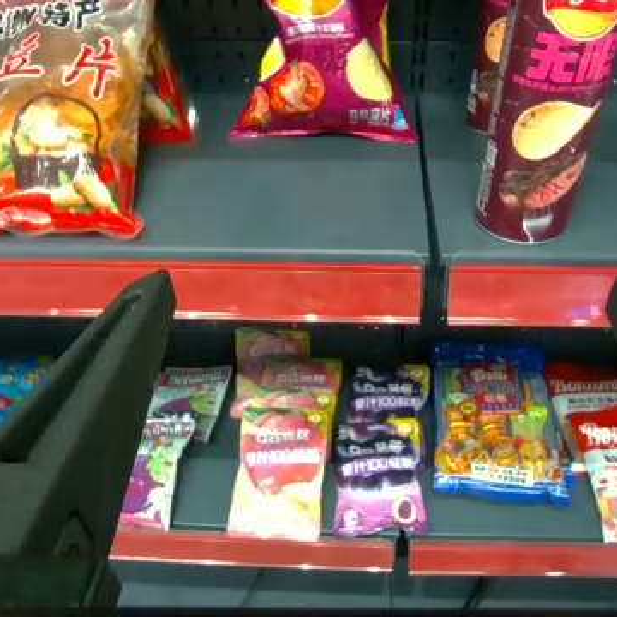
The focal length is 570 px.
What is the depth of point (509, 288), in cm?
37.5
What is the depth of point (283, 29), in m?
0.468
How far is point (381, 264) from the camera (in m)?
0.378
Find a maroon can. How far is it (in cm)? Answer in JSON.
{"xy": [551, 112], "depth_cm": 33.2}
